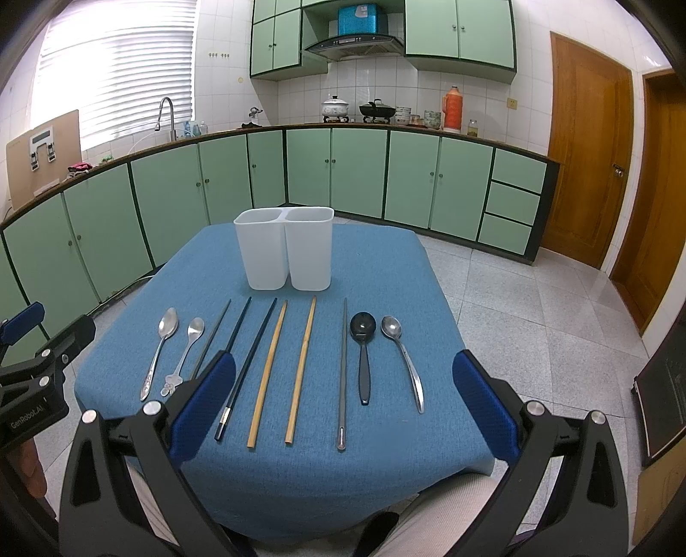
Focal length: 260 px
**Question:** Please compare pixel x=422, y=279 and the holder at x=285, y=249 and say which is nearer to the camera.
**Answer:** Closer: the holder at x=285, y=249

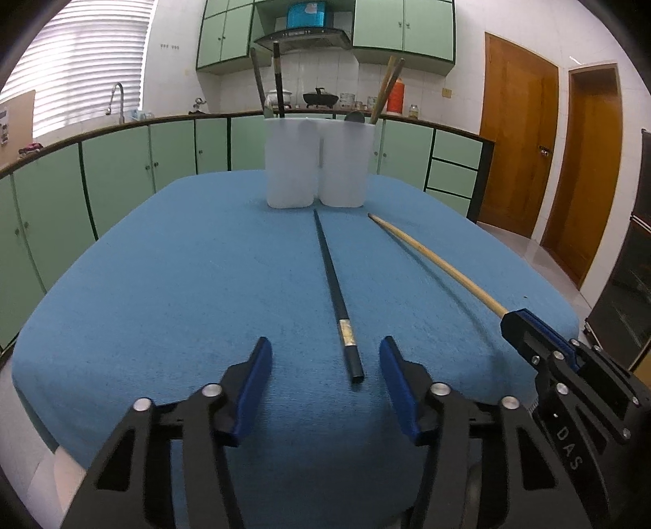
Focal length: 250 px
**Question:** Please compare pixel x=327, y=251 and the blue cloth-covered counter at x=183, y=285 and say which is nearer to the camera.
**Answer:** Closer: the blue cloth-covered counter at x=183, y=285

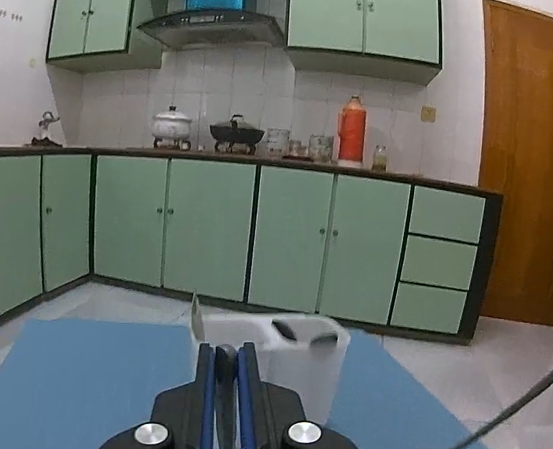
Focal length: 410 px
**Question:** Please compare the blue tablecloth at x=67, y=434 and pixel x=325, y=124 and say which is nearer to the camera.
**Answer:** Closer: the blue tablecloth at x=67, y=434

